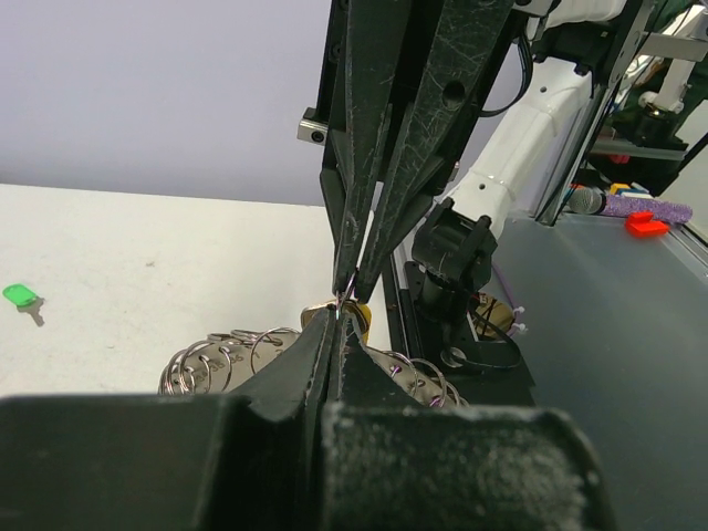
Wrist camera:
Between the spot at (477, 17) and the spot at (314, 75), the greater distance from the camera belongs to the spot at (314, 75).
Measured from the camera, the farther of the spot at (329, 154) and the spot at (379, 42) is the spot at (329, 154).
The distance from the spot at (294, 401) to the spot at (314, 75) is 0.671 m.
